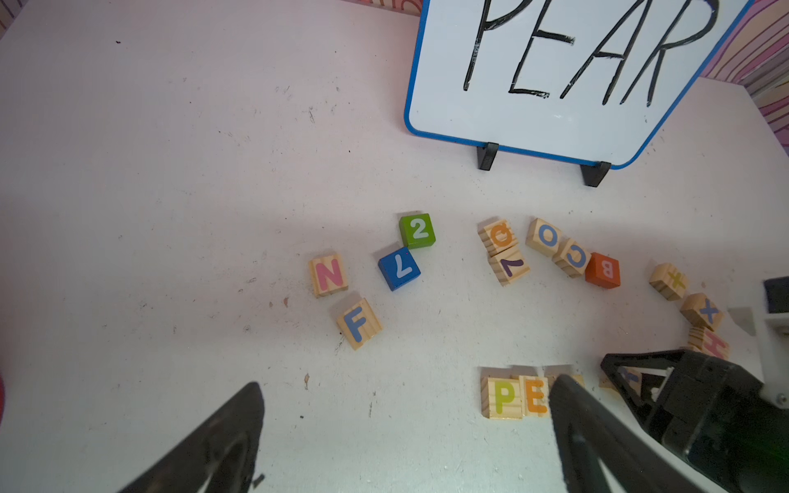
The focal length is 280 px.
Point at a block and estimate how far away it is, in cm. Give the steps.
Location: (398, 268)
Edge pixels: (384, 276), (414, 260)
Apparent size = sqrt((414 - 384)^2 + (276 - 260)^2) = 34 px
Physical size: about 3.2 cm
Distance from the camera = focal length * physical size / apparent size = 280 * 3.2 / 34 = 26.4 cm
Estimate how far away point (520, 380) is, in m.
0.244
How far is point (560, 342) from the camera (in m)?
0.275
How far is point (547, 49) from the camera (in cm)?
26.7
